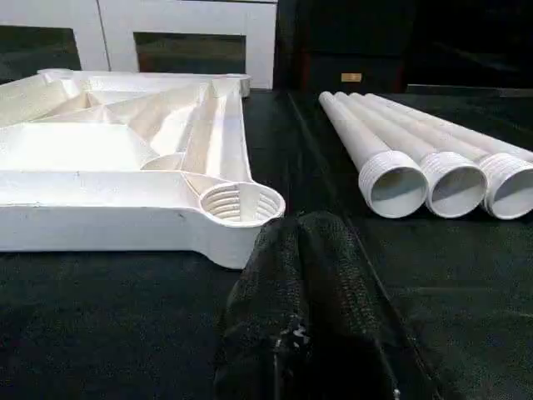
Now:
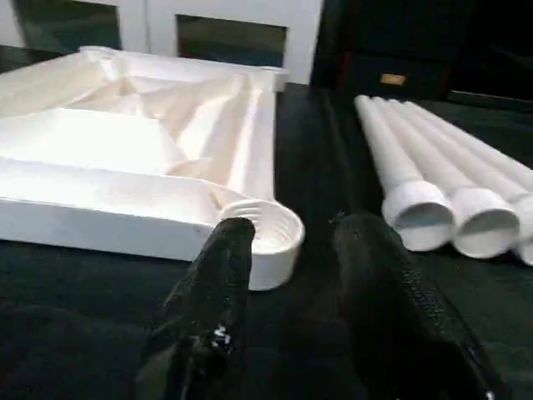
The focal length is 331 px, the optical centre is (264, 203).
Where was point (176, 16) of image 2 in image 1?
[135, 34]
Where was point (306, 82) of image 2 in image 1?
[269, 86]
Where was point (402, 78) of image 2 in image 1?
[361, 75]
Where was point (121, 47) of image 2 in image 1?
[80, 67]
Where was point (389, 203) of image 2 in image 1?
[363, 175]
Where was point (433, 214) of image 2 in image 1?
[405, 181]
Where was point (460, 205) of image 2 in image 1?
[430, 168]
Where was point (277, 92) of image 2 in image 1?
[242, 96]
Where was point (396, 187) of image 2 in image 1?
[368, 160]
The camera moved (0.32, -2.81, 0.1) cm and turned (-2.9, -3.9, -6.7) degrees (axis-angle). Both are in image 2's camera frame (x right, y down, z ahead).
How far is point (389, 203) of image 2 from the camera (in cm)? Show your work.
Match in image 1: (363, 175)
Lens distortion: small
Corrected for the turn = (363, 175) rotated by (2.9, 3.9, 6.7) degrees = (392, 171)
Disparity in y = 171 − 203 = -32 px
Pixels from centre = 171 − 203 = -32 px
Depth = (focal length × move down − pixels from centre × move ahead) / disparity = (331 × (-2.81) − (-32) × 0.1) / (-32) = (-930.11 − (-3.2)) / (-32) = -926.91 / (-32) = 29.0 cm
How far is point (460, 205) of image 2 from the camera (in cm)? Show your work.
Match in image 1: (430, 168)
Lens distortion: small
Corrected for the turn = (430, 168) rotated by (2.9, 3.9, 6.7) degrees = (464, 171)
Disparity in y = 171 − 205 = -34 px
Pixels from centre = 171 − 203 = -32 px
Depth = (focal length × move down − pixels from centre × move ahead) / disparity = (331 × (-2.81) − (-32) × 0.1) / (-34) = (-930.11 − (-3.2)) / (-34) = -926.91 / (-34) = 27.3 cm
